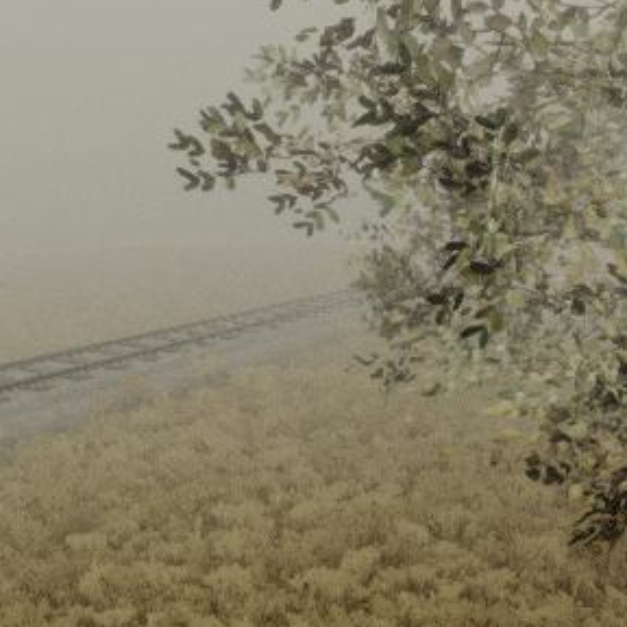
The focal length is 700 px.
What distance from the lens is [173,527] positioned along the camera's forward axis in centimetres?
1021

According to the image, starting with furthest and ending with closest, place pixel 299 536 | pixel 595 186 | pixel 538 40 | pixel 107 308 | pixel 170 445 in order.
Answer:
1. pixel 107 308
2. pixel 170 445
3. pixel 299 536
4. pixel 538 40
5. pixel 595 186

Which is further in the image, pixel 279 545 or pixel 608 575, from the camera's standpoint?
pixel 279 545

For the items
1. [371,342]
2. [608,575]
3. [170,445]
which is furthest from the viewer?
[371,342]

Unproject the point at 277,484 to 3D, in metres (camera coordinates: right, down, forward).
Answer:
(-0.57, 2.91, 11.65)

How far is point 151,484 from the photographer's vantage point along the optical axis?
11923 millimetres

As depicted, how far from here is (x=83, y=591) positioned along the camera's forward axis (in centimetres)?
815

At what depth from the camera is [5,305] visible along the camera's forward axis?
29576mm

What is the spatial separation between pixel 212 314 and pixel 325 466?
17157 millimetres

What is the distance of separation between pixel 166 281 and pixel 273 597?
27774 millimetres

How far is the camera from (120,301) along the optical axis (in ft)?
101

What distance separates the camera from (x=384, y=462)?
12235mm

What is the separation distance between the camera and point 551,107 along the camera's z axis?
6.22 meters

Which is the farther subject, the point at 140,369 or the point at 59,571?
the point at 140,369

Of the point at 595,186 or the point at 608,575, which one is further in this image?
the point at 608,575

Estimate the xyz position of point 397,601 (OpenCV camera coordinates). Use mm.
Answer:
(1007, 3490, 7960)

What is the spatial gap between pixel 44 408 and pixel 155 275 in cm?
2444

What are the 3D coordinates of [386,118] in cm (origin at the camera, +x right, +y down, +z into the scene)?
(56, -137, 524)

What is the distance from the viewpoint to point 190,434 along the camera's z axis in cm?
1377

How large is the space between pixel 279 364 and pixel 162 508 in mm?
9664

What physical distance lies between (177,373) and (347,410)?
5061mm

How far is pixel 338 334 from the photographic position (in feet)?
76.5
